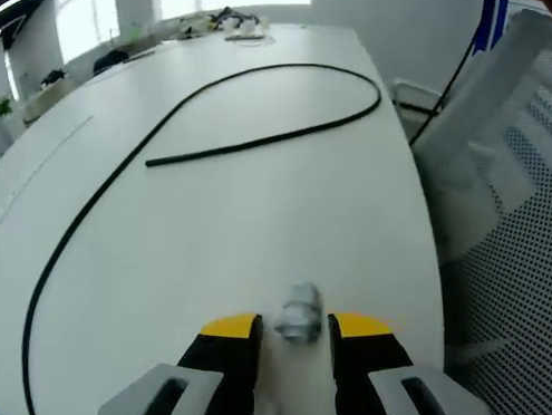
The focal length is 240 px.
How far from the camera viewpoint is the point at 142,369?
100 millimetres

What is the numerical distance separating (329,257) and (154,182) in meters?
0.172

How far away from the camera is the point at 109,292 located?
0.132 metres

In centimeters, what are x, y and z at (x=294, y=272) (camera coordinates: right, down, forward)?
(1.2, 4.1, 14.4)

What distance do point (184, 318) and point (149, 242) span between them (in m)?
0.068

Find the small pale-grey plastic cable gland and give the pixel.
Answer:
(299, 311)

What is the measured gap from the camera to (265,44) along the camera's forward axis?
675 millimetres

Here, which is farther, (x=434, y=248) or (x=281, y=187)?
(x=281, y=187)

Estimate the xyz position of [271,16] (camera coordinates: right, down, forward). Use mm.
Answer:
(-79, -1693, 1587)

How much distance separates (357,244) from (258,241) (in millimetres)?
69

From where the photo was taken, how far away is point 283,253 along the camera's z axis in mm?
154

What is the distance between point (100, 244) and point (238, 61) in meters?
0.514

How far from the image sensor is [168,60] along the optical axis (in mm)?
614

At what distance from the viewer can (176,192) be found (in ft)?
0.640

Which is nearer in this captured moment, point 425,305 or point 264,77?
point 425,305

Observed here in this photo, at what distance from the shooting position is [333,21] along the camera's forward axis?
57.88 inches

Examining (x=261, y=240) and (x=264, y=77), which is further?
(x=264, y=77)

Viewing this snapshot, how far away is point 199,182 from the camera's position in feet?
0.663
